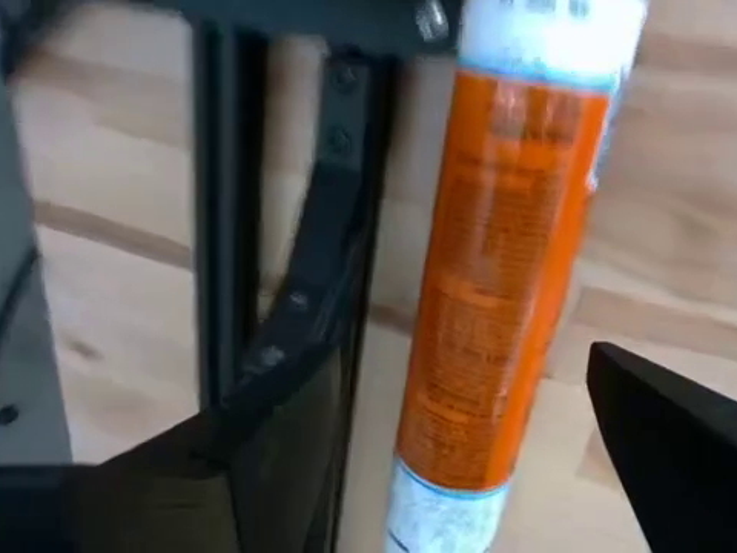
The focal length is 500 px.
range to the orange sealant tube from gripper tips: 8.0 centimeters.
